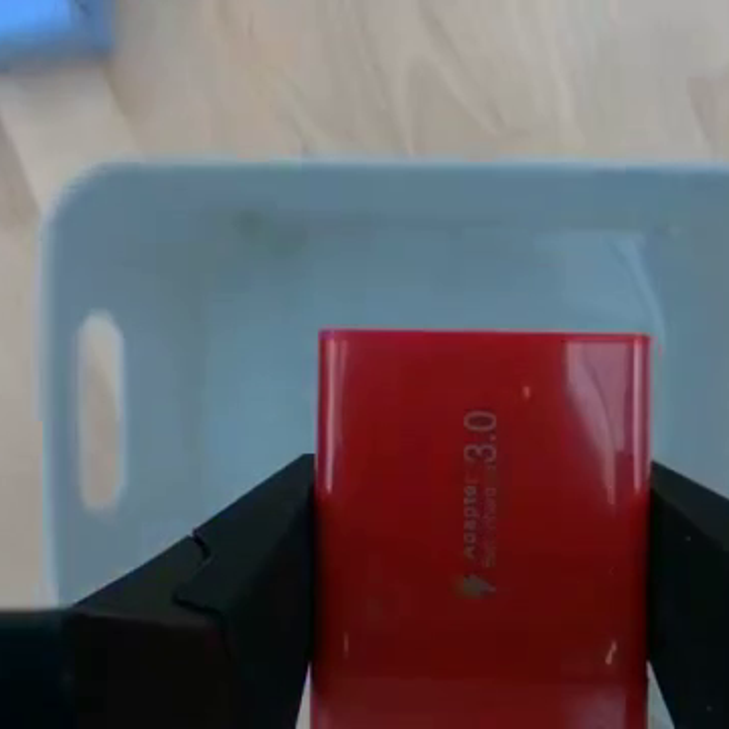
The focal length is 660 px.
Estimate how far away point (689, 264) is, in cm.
22.4
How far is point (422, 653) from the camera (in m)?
0.083
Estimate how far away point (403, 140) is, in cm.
23.3
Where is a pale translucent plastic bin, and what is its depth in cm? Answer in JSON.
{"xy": [229, 256], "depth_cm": 24.8}
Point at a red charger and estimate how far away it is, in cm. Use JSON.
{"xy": [482, 497], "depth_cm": 8.4}
